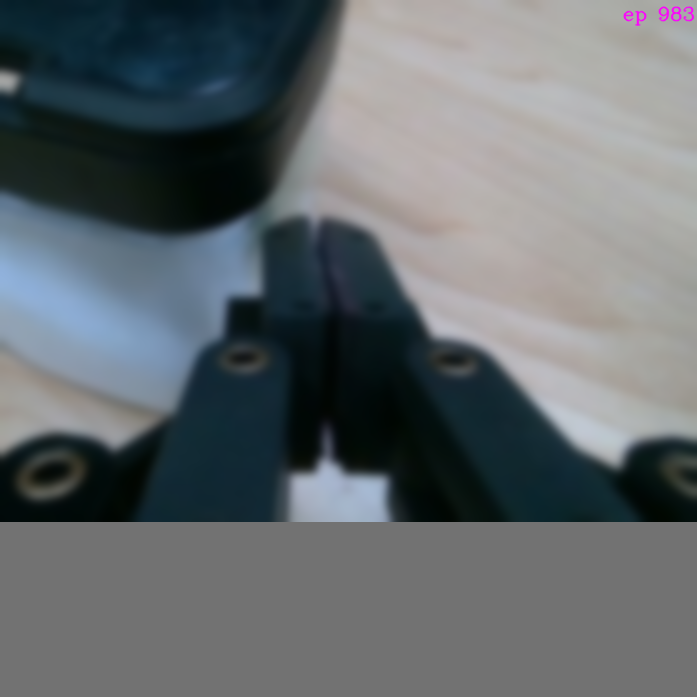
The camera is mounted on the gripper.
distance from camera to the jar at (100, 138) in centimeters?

7

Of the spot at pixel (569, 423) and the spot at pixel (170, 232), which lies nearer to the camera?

spot at pixel (170, 232)

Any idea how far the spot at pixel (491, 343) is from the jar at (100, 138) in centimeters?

12

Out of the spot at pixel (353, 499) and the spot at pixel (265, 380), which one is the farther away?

spot at pixel (353, 499)

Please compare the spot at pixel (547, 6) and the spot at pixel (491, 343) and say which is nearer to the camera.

spot at pixel (491, 343)

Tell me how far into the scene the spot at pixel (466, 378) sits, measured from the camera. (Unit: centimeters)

7

